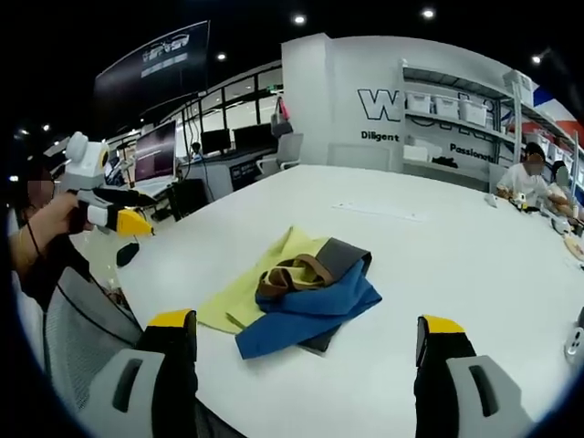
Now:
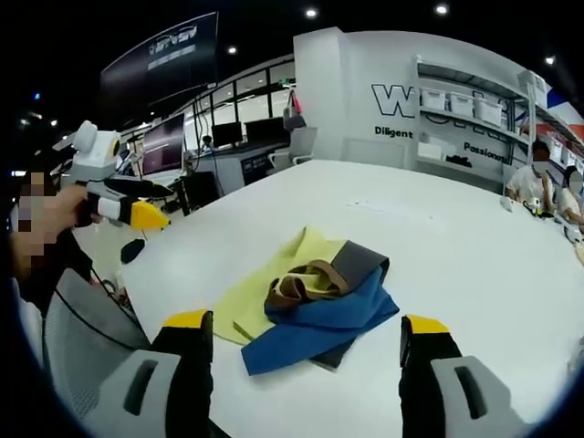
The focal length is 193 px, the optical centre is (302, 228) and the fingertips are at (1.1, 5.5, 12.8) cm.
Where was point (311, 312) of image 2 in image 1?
[298, 302]
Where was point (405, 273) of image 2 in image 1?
[392, 269]
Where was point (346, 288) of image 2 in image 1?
[330, 279]
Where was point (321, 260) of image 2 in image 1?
[306, 254]
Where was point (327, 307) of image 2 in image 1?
[313, 296]
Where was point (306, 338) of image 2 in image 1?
[294, 325]
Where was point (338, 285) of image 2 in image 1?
[323, 276]
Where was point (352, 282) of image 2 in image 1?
[336, 274]
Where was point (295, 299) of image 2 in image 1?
[283, 287]
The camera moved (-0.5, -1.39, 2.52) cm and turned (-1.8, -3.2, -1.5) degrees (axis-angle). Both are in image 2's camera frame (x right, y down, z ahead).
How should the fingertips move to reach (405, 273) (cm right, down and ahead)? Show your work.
Match in image 1: (392, 269)
Lens distortion: too large to triangulate
Depth ≈ 29.7 cm
Right of the camera ≈ 18.0 cm
Down from the camera ≈ 7.8 cm
Offset = (right, down, depth) - fingertips = (18.0, 7.8, 29.7) - (1.1, 5.5, 12.8) = (16.9, 2.3, 16.9) cm
If I closed now, would that point be between the fingertips? no
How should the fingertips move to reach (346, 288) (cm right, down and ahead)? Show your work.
Match in image 1: (330, 279)
Lens distortion: too large to triangulate
Depth ≈ 25.0 cm
Right of the camera ≈ 5.9 cm
Down from the camera ≈ 8.2 cm
Offset = (right, down, depth) - fingertips = (5.9, 8.2, 25.0) - (1.1, 5.5, 12.8) = (4.8, 2.7, 12.2) cm
If I closed now, would that point be between the fingertips? no
